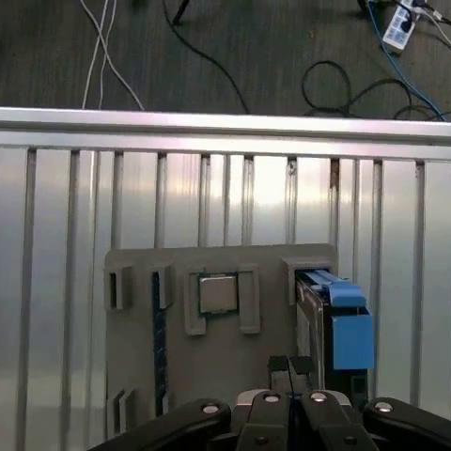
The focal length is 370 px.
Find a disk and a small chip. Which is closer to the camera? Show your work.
Disk: at (312, 318), depth ≈ 21.6 cm
Small chip: at (217, 292), depth ≈ 32.2 cm
Comparison: 21.6 < 32.2
Closer: disk
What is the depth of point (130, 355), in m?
0.33
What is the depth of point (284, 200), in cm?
34.4
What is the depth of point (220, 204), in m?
0.34
